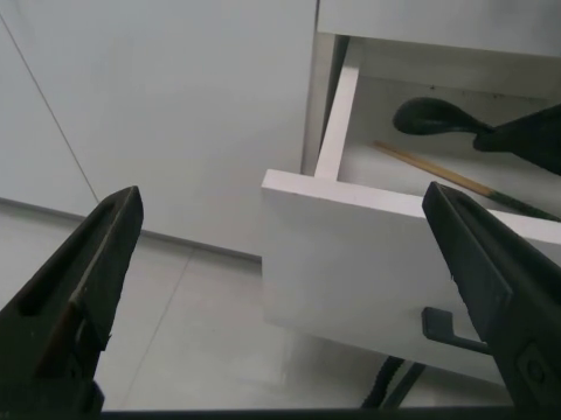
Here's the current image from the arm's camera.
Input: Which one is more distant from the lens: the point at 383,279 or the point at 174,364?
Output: point at 174,364
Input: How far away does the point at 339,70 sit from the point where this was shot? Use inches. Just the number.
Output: 17.8
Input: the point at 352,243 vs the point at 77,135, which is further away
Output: point at 77,135
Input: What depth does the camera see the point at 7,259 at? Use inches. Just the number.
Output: 30.5
